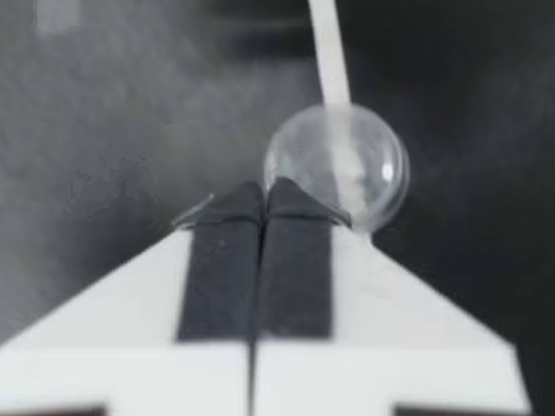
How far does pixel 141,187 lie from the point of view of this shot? I'd estimate 344 mm.
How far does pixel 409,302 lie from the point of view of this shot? I'd estimate 80 mm.
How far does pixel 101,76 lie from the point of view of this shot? I'd estimate 368 mm.
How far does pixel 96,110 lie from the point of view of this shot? I'd estimate 362 mm.
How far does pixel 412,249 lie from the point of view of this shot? I'd estimate 315 mm.
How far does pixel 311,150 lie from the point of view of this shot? I'd estimate 311 mm.
